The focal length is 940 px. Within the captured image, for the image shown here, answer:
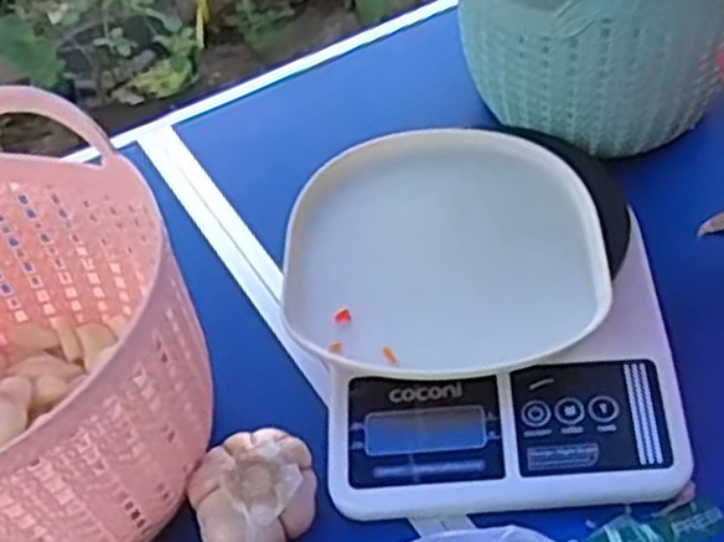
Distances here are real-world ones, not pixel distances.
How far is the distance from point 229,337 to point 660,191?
0.26 m

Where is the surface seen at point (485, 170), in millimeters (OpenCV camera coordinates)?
(64, -52, 488)

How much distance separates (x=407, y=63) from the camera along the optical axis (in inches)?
23.30

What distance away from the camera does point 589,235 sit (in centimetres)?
45.3

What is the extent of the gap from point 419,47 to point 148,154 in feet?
0.57

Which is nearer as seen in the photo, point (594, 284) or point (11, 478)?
point (11, 478)

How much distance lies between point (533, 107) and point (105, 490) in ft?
0.99

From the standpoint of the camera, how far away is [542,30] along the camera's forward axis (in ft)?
1.56

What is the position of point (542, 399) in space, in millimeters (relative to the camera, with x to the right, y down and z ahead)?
(82, 59, 420)

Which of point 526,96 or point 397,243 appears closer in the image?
point 397,243

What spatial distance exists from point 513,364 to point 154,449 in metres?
0.16

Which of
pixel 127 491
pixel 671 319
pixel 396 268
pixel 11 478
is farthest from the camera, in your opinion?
pixel 671 319

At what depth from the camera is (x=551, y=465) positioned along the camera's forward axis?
402 millimetres

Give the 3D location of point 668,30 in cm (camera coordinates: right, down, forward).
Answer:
(15.1, -11.8, 45.7)

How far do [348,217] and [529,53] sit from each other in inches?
5.06

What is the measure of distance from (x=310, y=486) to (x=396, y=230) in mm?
136

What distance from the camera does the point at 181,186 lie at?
574 mm

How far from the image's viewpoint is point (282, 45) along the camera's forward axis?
1695 millimetres

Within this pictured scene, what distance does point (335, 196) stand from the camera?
48.2 centimetres

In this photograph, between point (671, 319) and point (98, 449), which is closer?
point (98, 449)

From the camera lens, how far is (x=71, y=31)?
4.752 ft

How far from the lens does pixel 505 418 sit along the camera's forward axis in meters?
0.42

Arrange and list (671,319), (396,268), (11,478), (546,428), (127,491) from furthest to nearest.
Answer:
(671,319) → (396,268) → (546,428) → (127,491) → (11,478)
